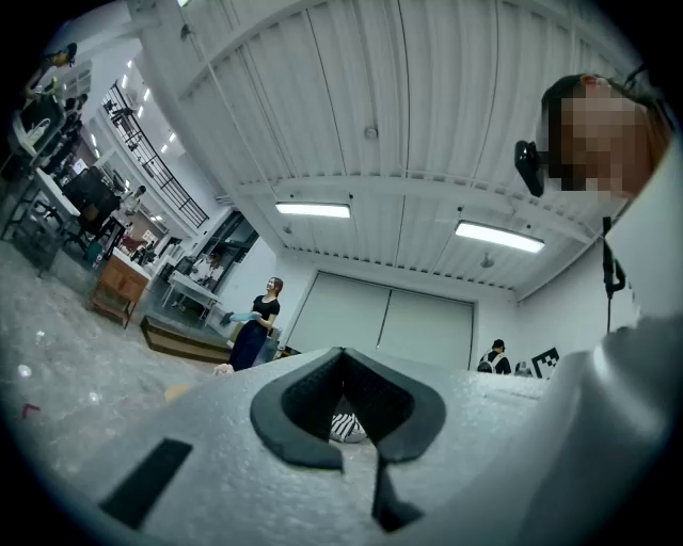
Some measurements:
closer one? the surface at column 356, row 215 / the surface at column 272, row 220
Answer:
The surface at column 356, row 215.
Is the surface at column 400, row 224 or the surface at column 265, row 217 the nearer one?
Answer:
The surface at column 400, row 224.
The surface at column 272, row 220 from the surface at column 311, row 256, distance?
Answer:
4.0 ft.
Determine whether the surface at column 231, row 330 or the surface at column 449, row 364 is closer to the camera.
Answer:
The surface at column 449, row 364.
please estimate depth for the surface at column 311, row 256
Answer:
12.7 ft.
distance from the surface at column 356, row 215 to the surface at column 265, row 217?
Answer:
7.0 ft.
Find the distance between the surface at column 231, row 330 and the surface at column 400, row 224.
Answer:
13.2 ft.
